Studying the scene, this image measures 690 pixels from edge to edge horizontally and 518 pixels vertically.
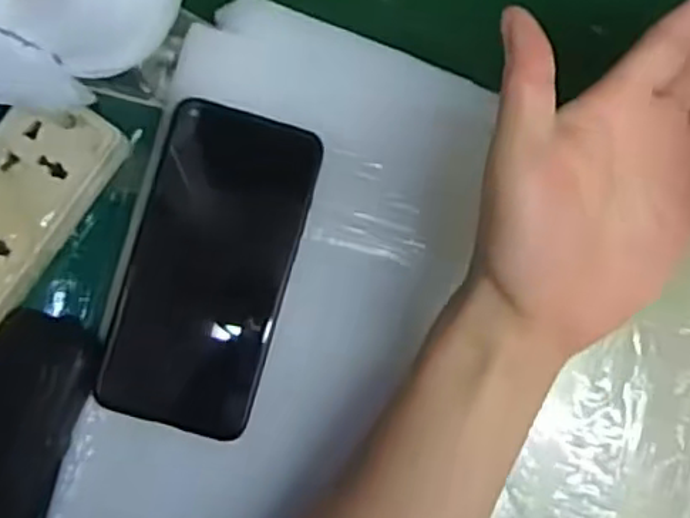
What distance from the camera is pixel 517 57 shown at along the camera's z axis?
31.1 centimetres

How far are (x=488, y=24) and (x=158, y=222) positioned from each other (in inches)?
20.63

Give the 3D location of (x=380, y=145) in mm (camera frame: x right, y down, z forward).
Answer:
(18, -57, 413)

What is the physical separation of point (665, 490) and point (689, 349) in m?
0.072

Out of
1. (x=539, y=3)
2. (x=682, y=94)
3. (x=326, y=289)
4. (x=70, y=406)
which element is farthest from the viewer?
(x=539, y=3)

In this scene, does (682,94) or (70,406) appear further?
(70,406)

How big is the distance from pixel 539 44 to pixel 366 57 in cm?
11.8

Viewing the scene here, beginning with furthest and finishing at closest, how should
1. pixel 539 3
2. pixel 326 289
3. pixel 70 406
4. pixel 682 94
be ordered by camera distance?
pixel 539 3 > pixel 326 289 > pixel 70 406 > pixel 682 94

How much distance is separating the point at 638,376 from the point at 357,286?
152mm

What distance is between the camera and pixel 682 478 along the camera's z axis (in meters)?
0.426

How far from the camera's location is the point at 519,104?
1.008 feet

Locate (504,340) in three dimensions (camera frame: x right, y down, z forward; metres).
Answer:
(0.063, 0.032, 0.328)

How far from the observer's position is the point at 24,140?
1.258 ft

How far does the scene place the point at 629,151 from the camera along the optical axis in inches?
12.64

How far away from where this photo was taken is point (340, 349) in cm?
45.9

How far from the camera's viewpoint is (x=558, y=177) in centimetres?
30.7

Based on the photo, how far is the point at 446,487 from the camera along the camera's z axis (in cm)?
33.9

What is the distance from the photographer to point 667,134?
330 millimetres

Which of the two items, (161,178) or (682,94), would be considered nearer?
(682,94)

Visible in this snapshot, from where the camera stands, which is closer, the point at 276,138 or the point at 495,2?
the point at 276,138

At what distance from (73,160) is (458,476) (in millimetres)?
226

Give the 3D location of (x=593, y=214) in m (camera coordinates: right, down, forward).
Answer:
(0.094, -0.017, 0.315)

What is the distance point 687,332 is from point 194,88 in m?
0.277
